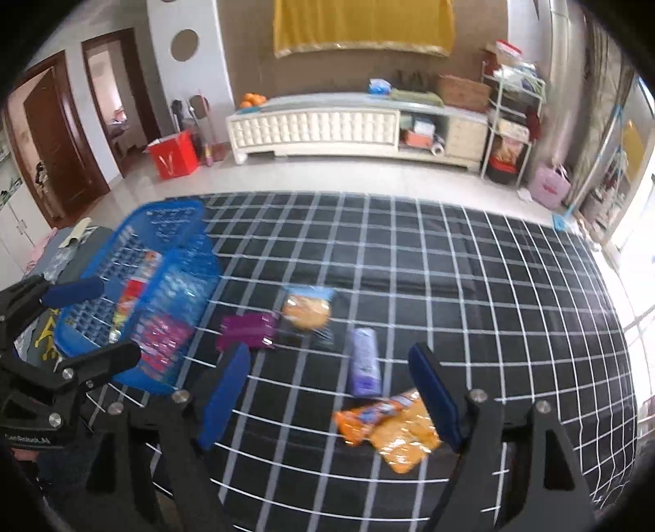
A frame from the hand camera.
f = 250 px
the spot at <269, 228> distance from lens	17.1 inches.
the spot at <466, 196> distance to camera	47.6 inches.
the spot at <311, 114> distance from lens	50.6 inches.
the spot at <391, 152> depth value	55.4 inches.
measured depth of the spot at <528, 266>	13.5 inches.
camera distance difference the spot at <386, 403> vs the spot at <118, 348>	5.2 inches.
